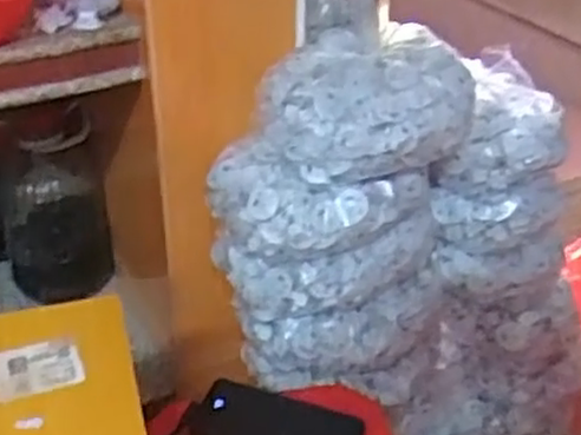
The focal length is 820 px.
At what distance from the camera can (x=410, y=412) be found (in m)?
1.03

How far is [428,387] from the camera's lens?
106.5 centimetres

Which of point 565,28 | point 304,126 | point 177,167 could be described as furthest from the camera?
point 565,28

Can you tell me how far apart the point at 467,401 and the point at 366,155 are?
0.47 metres

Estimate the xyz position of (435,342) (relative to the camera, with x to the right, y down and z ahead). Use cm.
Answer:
(18.0, 15.5, 105.0)

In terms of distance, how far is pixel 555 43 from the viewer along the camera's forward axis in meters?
1.91

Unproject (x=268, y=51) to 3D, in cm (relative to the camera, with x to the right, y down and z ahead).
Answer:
(-3.1, -23.8, 116.1)

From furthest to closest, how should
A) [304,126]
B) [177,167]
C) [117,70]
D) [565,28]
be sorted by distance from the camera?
[565,28] → [177,167] → [117,70] → [304,126]

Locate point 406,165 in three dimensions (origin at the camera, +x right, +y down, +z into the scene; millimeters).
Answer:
(113, -51, 806)

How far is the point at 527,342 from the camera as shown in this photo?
1.01 m

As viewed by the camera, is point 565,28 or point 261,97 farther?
point 565,28

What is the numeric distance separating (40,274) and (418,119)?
70.1cm

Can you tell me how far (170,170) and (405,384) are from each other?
0.42m

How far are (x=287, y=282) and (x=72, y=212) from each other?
56.5 cm

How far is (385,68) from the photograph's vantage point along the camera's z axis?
82.8 centimetres

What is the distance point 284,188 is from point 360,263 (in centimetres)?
11.4

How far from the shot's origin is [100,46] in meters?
0.85

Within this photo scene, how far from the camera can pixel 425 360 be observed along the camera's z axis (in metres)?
1.03

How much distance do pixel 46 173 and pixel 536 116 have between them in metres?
0.76

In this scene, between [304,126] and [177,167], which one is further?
[177,167]

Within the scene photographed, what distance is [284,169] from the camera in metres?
0.82

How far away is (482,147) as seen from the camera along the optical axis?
890 mm
